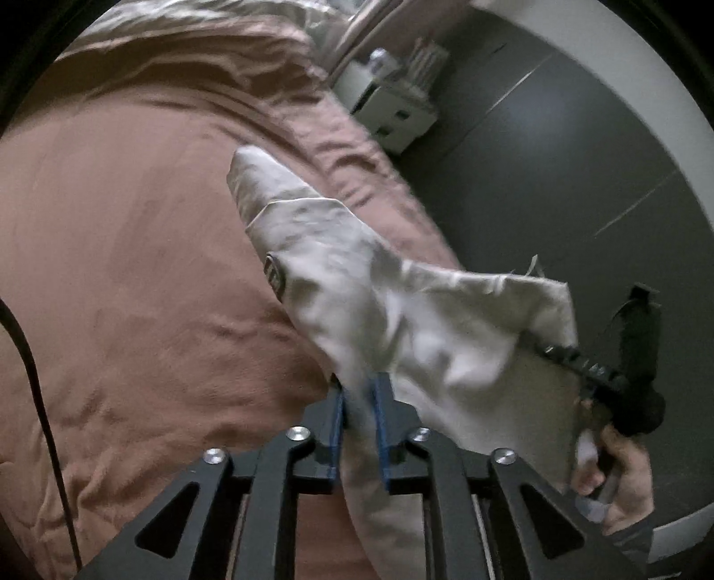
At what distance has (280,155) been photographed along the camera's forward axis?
0.271 meters

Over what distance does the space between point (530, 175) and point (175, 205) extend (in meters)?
1.160

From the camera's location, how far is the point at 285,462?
64mm

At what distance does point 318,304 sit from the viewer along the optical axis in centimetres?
12.4

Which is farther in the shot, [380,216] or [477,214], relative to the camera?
[477,214]

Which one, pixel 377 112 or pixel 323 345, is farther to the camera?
pixel 377 112

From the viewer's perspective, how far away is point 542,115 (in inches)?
28.27

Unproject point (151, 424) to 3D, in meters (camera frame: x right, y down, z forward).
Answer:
(-0.116, 0.065, 0.110)

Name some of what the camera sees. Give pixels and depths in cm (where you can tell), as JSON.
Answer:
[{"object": "bed", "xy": [134, 277], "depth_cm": 14.1}, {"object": "pale garment", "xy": [357, 286]}]

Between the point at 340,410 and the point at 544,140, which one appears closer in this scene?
the point at 340,410

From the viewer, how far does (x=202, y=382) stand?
140 mm

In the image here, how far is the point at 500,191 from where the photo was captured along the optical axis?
971mm

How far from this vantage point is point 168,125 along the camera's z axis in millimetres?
210

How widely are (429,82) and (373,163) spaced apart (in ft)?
3.699

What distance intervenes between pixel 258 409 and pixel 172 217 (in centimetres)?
16.4

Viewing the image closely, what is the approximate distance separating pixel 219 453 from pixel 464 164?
1.323 meters

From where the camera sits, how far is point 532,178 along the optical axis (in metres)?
0.846

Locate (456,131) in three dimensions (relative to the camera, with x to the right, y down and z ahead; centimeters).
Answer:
(45.4, -82.9, 104.1)
